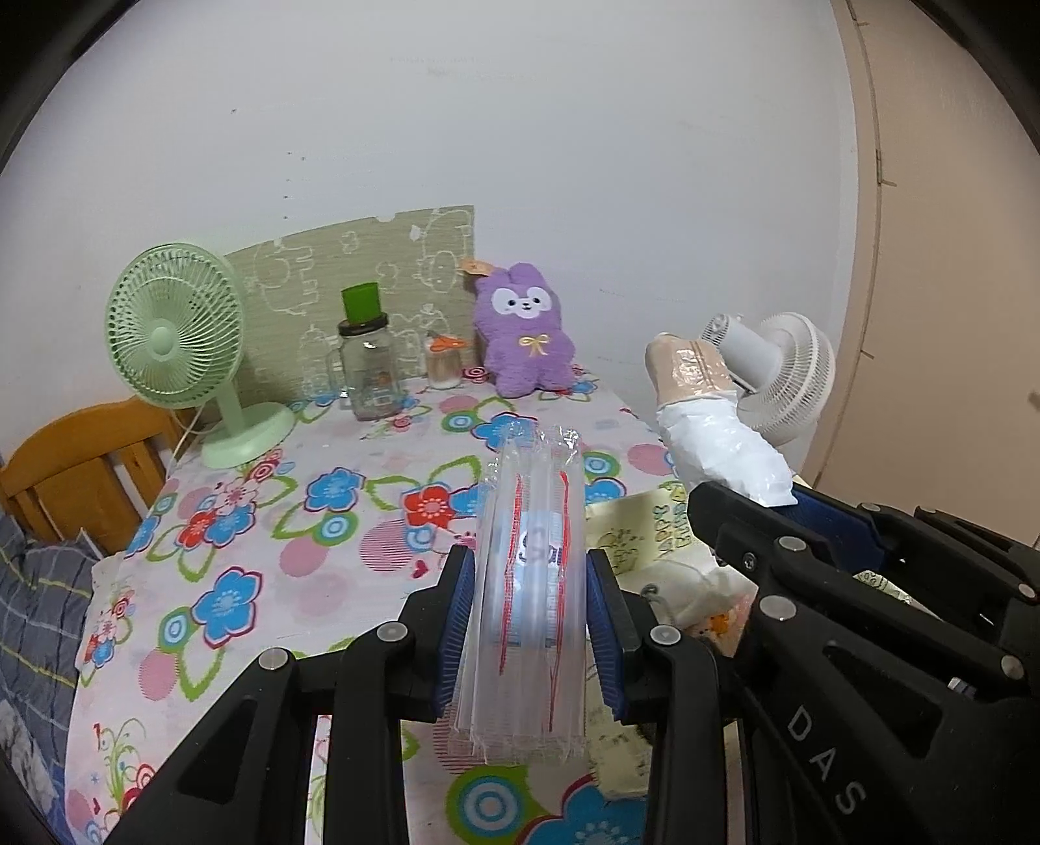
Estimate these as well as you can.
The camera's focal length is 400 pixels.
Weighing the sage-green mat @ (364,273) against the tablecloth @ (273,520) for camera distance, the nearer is the tablecloth.
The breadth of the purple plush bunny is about 12.4 cm.
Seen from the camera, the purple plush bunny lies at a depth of 55.6 cm.
